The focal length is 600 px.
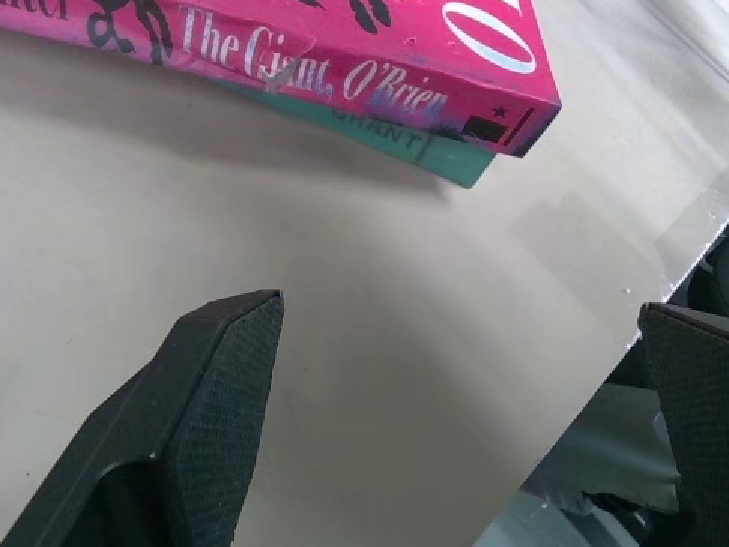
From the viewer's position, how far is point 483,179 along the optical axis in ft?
0.83

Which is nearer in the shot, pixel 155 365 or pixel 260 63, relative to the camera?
pixel 155 365

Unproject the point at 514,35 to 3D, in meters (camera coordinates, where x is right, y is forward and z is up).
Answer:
(0.054, 0.211, 0.086)

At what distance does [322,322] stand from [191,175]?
0.07 m

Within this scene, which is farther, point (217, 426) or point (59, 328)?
point (59, 328)

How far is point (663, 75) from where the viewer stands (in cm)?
36.7

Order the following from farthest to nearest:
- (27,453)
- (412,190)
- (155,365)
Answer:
(412,190)
(27,453)
(155,365)

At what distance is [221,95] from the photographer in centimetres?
22.3

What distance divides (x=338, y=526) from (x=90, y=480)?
0.11 metres

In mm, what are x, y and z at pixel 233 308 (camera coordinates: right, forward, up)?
(-20, 91, -5)

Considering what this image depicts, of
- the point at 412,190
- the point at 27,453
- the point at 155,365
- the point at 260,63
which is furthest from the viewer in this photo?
the point at 412,190

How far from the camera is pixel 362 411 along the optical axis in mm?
179

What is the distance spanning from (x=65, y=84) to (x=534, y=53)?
161mm

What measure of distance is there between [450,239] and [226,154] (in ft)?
0.29

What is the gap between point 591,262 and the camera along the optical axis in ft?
0.82

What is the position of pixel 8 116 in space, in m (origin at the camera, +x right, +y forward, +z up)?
(-0.109, 0.189, 0.048)

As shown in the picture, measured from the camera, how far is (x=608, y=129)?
309mm

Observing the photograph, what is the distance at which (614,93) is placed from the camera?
332 mm

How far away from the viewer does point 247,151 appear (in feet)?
0.70

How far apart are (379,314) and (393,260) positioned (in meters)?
0.02

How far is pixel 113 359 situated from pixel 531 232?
0.17m

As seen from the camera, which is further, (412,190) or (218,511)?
(412,190)

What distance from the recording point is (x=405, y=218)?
0.23 metres
